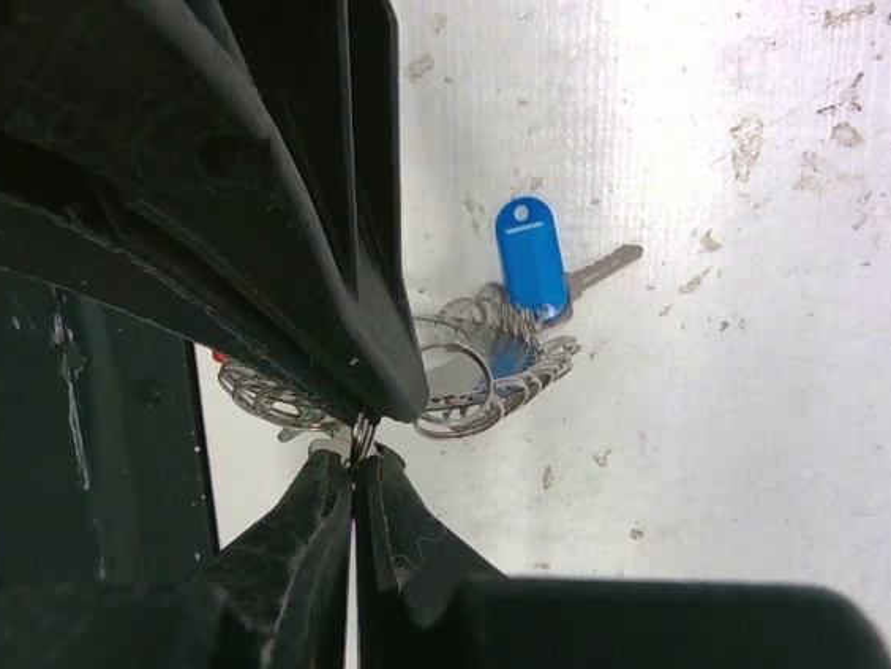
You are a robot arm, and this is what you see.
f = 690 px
Judging from the image, the blue key is about 4.9 cm long.
The distance from the camera to the blue key is 26.2 cm.
Edge to edge, the blue key spans 2.1 cm.
